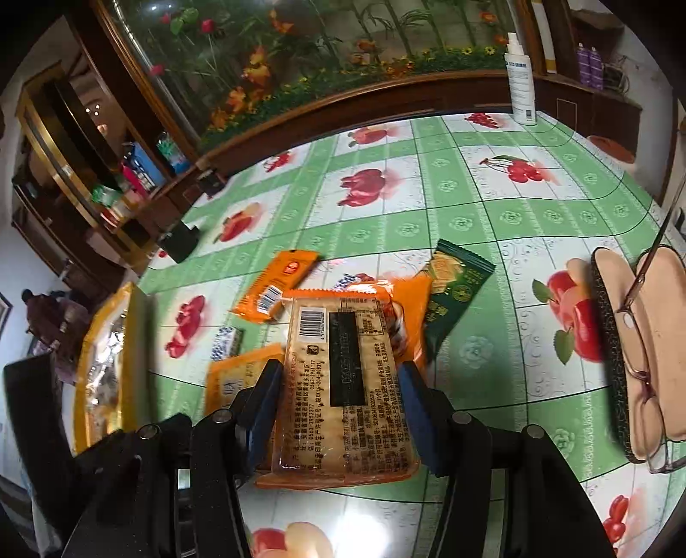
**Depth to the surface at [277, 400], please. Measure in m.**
roughly 0.094 meters

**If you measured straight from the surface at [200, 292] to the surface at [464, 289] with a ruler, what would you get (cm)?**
roughly 30.6 centimeters

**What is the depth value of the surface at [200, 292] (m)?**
roughly 0.314 meters

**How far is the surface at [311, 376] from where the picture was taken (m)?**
roughly 0.114 meters

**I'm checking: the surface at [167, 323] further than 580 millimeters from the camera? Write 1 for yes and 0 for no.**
0

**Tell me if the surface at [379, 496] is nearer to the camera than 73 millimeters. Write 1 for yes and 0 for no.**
0

